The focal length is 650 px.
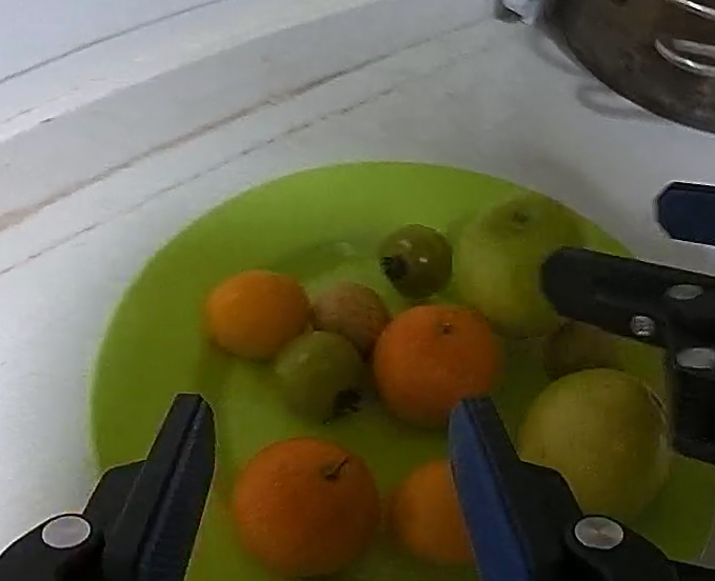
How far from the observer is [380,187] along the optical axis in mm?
277

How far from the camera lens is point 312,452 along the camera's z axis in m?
0.171

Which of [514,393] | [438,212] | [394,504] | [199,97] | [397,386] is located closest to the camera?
[394,504]

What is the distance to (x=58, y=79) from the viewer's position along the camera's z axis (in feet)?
0.849

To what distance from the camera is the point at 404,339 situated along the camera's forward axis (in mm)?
202

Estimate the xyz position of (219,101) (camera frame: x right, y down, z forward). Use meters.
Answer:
(-0.072, -0.098, 0.320)

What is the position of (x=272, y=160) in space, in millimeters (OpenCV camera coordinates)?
(-42, -64, 314)

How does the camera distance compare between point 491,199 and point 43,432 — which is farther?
point 491,199

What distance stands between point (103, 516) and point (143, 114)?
9.78 inches

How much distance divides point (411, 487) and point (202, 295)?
10.9 cm

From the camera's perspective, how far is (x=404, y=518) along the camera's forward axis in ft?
0.560

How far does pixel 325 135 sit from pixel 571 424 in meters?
0.211

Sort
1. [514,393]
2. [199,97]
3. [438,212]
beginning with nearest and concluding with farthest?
[514,393] → [438,212] → [199,97]

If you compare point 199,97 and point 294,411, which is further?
point 199,97

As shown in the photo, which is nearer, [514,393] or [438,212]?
[514,393]

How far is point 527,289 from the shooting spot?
0.703ft

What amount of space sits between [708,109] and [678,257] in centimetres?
13.0

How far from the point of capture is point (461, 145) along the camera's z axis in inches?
13.10

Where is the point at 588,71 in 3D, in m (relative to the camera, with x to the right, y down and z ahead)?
(0.159, -0.147, 0.402)

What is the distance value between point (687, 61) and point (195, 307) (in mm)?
258

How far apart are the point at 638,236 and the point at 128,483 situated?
27.3 centimetres

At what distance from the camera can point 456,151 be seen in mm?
328

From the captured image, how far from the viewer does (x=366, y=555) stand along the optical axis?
0.185 meters
